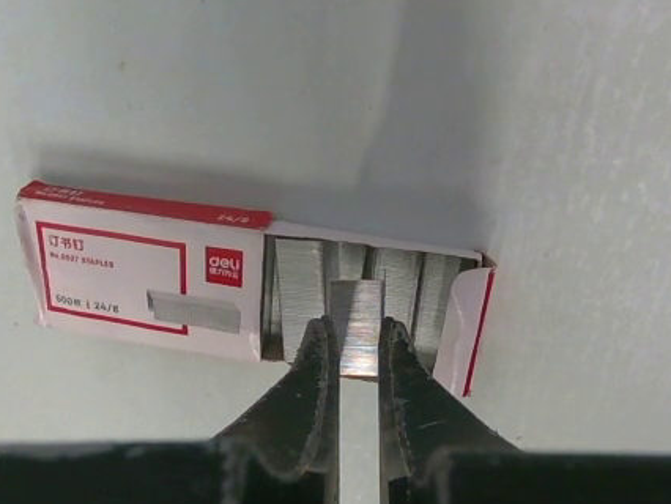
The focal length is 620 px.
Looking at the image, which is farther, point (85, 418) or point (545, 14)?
point (85, 418)

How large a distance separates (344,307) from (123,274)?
0.200 feet

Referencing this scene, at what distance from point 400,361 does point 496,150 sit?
0.192 feet

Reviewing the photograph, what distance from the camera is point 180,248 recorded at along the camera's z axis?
15.8 cm

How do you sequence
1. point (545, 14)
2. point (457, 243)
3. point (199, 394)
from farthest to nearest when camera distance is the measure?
point (199, 394)
point (457, 243)
point (545, 14)

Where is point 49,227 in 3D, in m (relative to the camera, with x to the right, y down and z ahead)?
(-0.074, -0.006, 0.164)

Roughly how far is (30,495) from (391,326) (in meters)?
0.106

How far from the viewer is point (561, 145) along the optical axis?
137mm

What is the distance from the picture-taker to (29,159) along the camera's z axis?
0.565 ft

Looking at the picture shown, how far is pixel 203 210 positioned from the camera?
160 mm

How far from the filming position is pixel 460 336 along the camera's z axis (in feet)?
0.491

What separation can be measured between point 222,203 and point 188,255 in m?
0.016

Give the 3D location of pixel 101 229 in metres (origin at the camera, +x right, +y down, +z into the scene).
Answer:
(-0.060, -0.006, 0.160)

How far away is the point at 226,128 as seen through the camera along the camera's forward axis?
0.509 ft

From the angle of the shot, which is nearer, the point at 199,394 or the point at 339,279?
the point at 339,279

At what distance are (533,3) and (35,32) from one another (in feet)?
0.395

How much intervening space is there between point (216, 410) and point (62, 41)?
111 mm

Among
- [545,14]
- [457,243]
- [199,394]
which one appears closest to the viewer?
[545,14]

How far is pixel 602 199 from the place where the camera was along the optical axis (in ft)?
0.457

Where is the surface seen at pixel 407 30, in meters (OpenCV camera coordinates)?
(0.016, -0.049, 0.137)

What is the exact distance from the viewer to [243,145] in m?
0.156

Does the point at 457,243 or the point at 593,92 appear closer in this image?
the point at 593,92

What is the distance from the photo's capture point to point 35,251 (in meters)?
0.167
